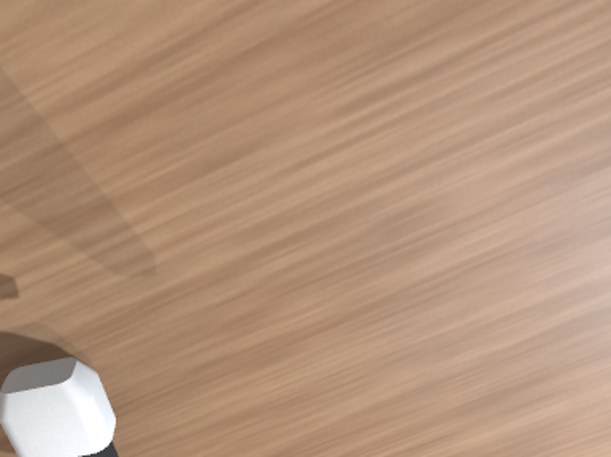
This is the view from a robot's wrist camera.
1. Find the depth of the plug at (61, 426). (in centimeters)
about 14 centimeters
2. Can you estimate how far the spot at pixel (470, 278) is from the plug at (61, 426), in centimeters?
about 11 centimeters
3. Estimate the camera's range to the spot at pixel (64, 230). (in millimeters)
about 133 millimeters
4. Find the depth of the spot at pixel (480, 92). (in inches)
about 5 inches
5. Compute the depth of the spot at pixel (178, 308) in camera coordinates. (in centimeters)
about 15 centimeters
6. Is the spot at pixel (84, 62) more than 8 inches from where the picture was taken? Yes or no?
no
